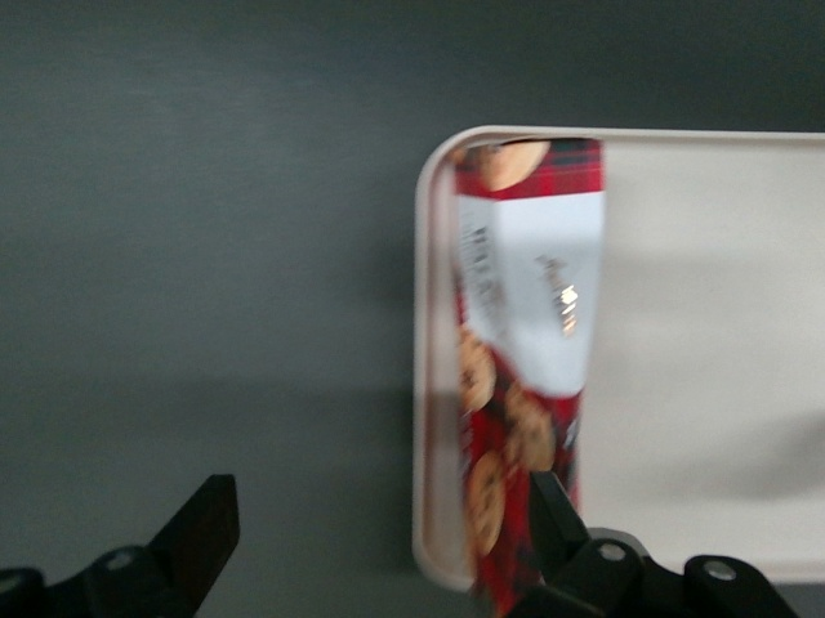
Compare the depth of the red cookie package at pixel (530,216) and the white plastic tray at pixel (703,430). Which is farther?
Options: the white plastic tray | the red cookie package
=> the white plastic tray
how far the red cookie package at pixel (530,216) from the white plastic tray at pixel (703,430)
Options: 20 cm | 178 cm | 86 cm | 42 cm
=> 20 cm
